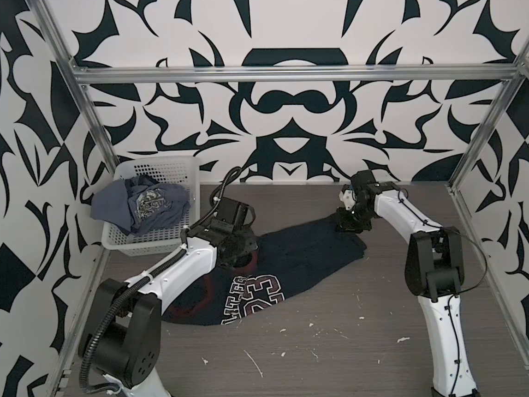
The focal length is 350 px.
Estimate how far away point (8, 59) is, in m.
0.741
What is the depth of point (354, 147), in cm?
117.1
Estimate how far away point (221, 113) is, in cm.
107.4
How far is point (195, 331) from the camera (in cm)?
90.2
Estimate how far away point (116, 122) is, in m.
1.089
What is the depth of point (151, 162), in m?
1.183
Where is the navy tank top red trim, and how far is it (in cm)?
(242, 287), 92.2 cm
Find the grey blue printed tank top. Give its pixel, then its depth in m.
(143, 205), 1.071 m
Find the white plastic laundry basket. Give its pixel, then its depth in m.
(184, 172), 1.202 m
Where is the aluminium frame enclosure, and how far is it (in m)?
(84, 74), 0.941 m
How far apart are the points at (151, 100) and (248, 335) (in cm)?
72.6
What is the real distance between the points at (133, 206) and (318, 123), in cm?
62.1
